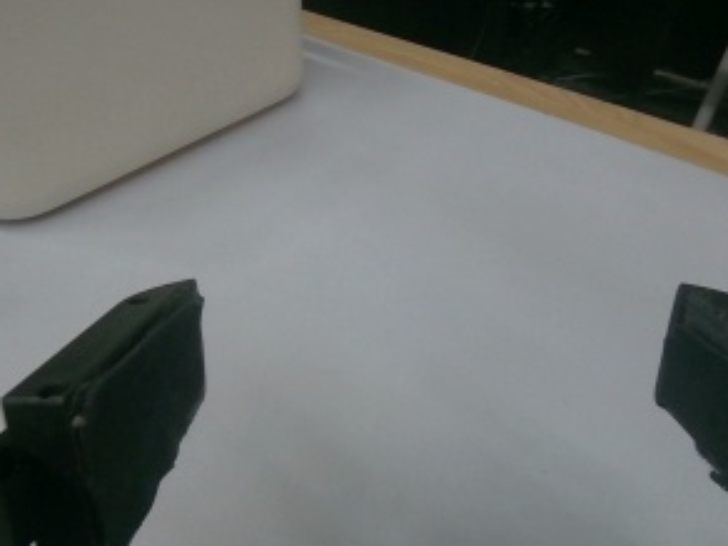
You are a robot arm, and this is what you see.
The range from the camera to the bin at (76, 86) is 10.9 inches.
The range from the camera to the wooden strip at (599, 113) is 17.7 inches.
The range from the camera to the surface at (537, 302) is 10.2 inches.
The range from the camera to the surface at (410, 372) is 9.0 inches.
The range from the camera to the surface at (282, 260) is 11.0 inches.
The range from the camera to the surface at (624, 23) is 64.7 inches.
